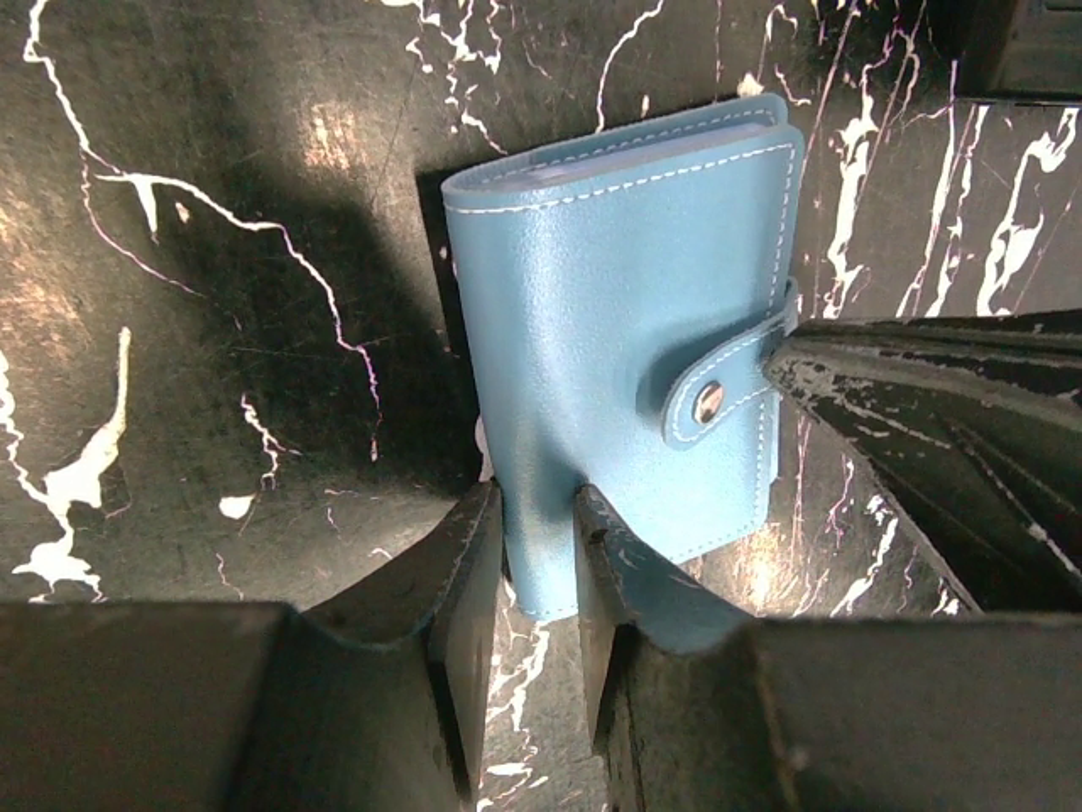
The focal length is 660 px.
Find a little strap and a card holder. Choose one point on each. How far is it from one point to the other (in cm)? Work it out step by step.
Little strap: pixel (719, 395), depth ~ 14.5 cm
Card holder: pixel (609, 288), depth ~ 12.3 cm
Gap across the image ~ 3.3 cm
Depth gap = 14.5 - 12.3 = 2.2 cm
Straight-line distance = sqrt(gap across the image**2 + depth gap**2) = sqrt(3.3**2 + 2.2**2) = 4.0 cm
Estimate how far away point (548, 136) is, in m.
0.12
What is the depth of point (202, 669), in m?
0.03
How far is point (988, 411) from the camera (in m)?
0.11
